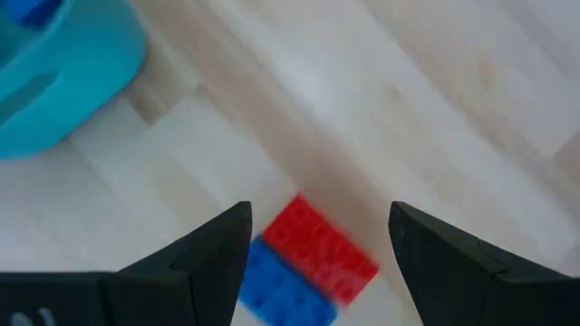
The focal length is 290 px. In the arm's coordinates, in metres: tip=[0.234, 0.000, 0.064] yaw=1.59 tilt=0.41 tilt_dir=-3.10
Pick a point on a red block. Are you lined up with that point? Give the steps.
Red block: pixel (311, 244)
Where the gripper would land: (312, 200)
Error right in the image ≈ -0.001 m
Error up in the image ≈ -0.023 m
Image right, in the arm's axes = (cos(yaw), sin(yaw)) = (cos(1.59), sin(1.59)) = (-0.019, 1.000)
Image up, in the arm's axes = (-sin(yaw), cos(yaw)) = (-1.000, -0.019)
Move = error right × image right + error up × image up = -0.001 × (-0.019, 1.000) + (-0.023) × (-1.000, -0.019) = (0.023, -0.001) m
Target = tip + move = (0.234, 0.000) + (0.023, -0.001) = (0.257, -0.001) m
Length of the move = √(0.023² + (-0.001)²) = 0.023 m
Lined up (within 0.02 m)? 0.023 ≥ 0.02, so no
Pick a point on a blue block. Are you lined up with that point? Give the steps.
Blue block: pixel (278, 294)
Where the gripper would land: (312, 200)
Error right in the image ≈ -0.020 m
Error up in the image ≈ -0.050 m
Image right, in the arm's axes = (cos(yaw), sin(yaw)) = (cos(1.59), sin(1.59)) = (-0.019, 1.000)
Image up, in the arm's axes = (-sin(yaw), cos(yaw)) = (-1.000, -0.019)
Move = error right × image right + error up × image up = -0.020 × (-0.019, 1.000) + (-0.050) × (-1.000, -0.019) = (0.050, -0.019) m
Target = tip + move = (0.234, 0.000) + (0.050, -0.019) = (0.284, -0.019) m
Length of the move = √(0.050² + (-0.019)²) = 0.053 m
Lined up (within 0.02 m)? 0.053 ≥ 0.02, so no
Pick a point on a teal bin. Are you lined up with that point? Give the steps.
Teal bin: pixel (71, 62)
Where the gripper would land: (312, 200)
Error right in the image ≈ -0.104 m
Error up in the image ≈ 0.062 m
Image right, in the arm's axes = (cos(yaw), sin(yaw)) = (cos(1.59), sin(1.59)) = (-0.019, 1.000)
Image up, in the arm's axes = (-sin(yaw), cos(yaw)) = (-1.000, -0.019)
Move = error right × image right + error up × image up = -0.104 × (-0.019, 1.000) + 0.062 × (-1.000, -0.019) = (-0.060, -0.105) m
Target = tip + move = (0.234, 0.000) + (-0.060, -0.105) = (0.174, -0.105) m
Length of the move = √((-0.060)² + (-0.105)²) = 0.121 m
Lined up (within 0.02 m)? 0.121 ≥ 0.02, so no
